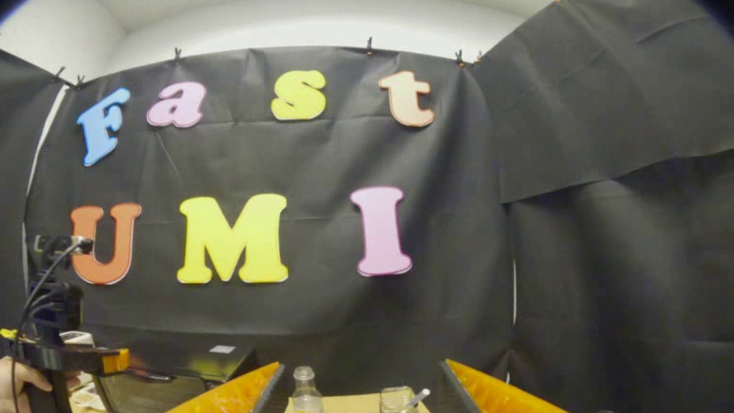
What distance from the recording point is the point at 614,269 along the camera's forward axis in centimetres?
56.1

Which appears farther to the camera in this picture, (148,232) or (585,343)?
(148,232)

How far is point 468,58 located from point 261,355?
1617 mm

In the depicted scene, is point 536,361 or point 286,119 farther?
point 286,119

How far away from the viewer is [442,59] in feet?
3.933

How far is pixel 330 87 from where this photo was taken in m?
1.068

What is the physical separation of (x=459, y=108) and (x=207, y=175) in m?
0.949

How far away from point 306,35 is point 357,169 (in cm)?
84.5

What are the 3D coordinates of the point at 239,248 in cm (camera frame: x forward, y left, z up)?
(86.1, 38.5, -13.5)

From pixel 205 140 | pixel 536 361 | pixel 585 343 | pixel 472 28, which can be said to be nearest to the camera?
pixel 585 343

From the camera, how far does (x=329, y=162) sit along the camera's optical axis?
977mm

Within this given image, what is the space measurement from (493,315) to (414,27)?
5.005 feet

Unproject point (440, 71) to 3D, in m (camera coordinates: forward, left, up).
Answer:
(1.170, -0.309, 0.662)

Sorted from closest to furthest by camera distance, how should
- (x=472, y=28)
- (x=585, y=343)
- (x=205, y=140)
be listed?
(x=585, y=343)
(x=205, y=140)
(x=472, y=28)

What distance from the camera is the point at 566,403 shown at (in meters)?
0.561

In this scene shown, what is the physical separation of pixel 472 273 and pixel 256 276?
68.1 cm

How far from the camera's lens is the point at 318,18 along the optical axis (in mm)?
1288

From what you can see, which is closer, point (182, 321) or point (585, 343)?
point (585, 343)

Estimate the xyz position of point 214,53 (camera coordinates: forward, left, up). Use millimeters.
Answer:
(1034, 626, 767)

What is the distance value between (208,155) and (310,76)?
1.647 feet

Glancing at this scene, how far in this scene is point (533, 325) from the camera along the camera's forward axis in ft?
2.598

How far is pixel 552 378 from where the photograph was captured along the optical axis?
0.652 m

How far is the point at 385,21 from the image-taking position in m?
1.309
